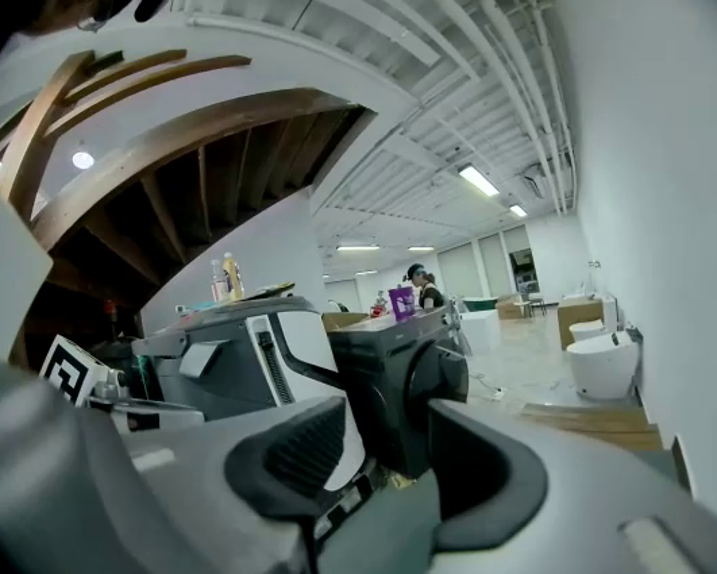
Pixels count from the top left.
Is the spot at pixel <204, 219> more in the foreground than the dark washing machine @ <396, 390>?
nope
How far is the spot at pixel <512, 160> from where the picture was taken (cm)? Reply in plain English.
The depth of the spot at pixel <512, 160> is 219.6 centimeters.
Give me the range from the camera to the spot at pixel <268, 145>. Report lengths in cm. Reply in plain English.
The estimated depth of the spot at pixel <268, 145> from the camera is 115.8 centimeters.
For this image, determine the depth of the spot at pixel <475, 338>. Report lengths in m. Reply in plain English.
The distance from the camera to the spot at pixel <475, 338> is 3.039 meters.
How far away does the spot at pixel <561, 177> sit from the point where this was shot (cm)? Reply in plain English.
The camera is separated from the spot at pixel <561, 177> by 201.3 centimeters.
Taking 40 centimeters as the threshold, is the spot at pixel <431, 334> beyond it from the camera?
yep
